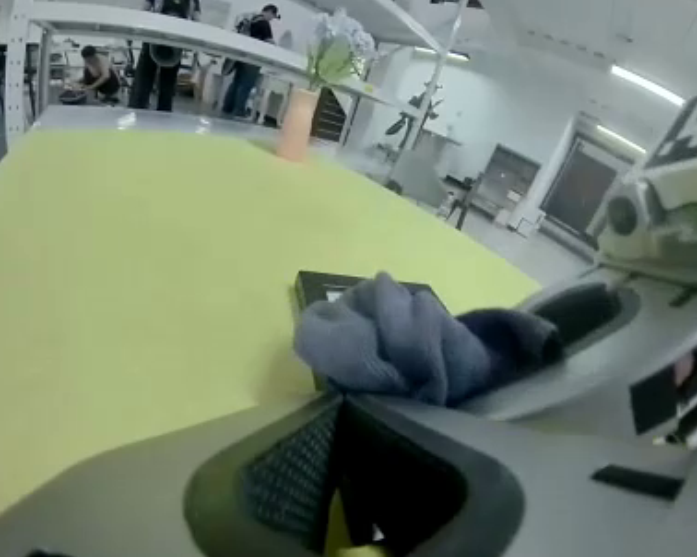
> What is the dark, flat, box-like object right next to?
The crumpled blue-grey cloth.
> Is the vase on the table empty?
No, there are flowers in the vase.
> Find the difference in distance from the camera, the spot at pixel <469, 85> versus the spot at pixel <295, 104>. A rough figure will do.
146 inches
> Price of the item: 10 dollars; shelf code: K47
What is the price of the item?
The price of the item is 10 dollars.
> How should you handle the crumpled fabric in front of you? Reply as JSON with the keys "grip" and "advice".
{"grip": "pinch a raised fold", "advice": "Close gently on the fabric and lift slowly, so that you don't drag along anything beneath it."}
